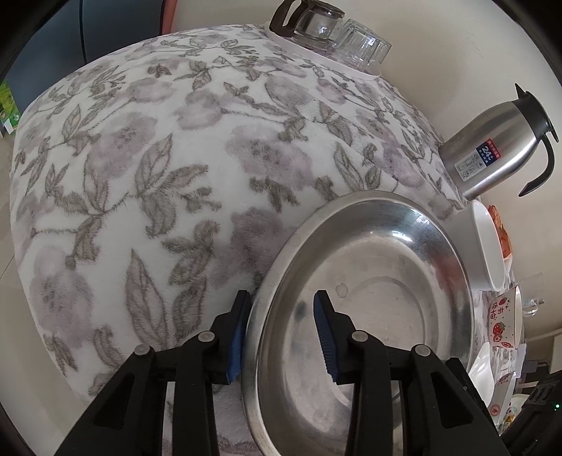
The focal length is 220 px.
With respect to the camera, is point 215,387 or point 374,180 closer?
point 215,387

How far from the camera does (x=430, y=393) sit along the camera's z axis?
43 mm

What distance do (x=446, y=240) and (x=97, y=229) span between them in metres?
0.286

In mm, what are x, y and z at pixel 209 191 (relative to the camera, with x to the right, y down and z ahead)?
(-49, -34, 140)

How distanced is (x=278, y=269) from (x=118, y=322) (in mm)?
102

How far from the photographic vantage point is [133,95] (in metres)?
0.145

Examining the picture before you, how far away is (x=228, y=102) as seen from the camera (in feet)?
0.570

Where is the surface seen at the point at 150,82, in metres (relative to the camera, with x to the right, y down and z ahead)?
(-0.143, -0.175, 0.156)

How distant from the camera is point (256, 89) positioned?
0.632 feet

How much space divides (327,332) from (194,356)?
5.7 centimetres

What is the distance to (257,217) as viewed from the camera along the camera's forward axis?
14.5 centimetres

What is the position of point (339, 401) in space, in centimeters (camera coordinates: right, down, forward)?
(4.3, 11.7, 12.1)

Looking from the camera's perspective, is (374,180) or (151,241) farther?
(374,180)

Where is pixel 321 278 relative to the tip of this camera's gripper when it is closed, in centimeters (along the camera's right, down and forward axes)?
(2.8, -1.0, 1.3)

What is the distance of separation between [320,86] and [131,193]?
0.265 metres

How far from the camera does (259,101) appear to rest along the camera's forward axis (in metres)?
0.187

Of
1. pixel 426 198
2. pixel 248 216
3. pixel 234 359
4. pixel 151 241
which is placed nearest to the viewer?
pixel 234 359

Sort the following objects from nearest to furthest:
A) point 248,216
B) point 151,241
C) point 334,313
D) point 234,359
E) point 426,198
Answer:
point 234,359 → point 334,313 → point 151,241 → point 248,216 → point 426,198

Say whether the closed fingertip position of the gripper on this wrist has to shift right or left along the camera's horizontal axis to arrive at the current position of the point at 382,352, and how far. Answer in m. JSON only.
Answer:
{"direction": "right", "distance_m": 0.038}

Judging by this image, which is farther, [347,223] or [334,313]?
[347,223]

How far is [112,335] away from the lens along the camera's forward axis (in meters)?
0.091

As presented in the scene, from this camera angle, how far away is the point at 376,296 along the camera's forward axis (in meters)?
0.154

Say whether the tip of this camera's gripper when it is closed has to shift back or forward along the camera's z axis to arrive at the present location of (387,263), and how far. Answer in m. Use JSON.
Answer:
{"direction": "forward", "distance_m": 0.034}

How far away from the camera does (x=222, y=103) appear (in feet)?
0.562

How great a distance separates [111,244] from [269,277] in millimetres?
104

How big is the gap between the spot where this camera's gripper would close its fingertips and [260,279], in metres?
0.016

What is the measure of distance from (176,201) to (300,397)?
0.155 m
